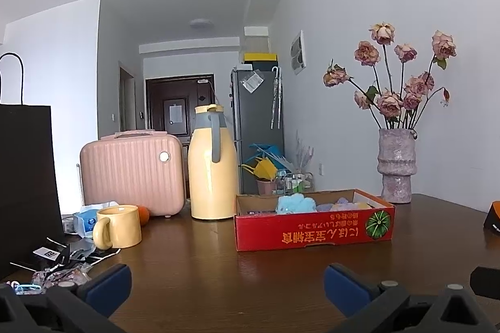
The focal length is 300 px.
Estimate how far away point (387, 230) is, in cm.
56.2
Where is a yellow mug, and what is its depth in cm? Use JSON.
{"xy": [116, 228], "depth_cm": 60.4}
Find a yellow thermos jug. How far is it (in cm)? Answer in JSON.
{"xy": [211, 153], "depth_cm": 79.0}
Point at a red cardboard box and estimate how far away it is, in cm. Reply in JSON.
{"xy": [258, 232], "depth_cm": 57.0}
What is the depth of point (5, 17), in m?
2.40
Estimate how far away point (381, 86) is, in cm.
124.9
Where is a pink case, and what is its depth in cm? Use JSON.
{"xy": [121, 168], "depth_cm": 82.0}
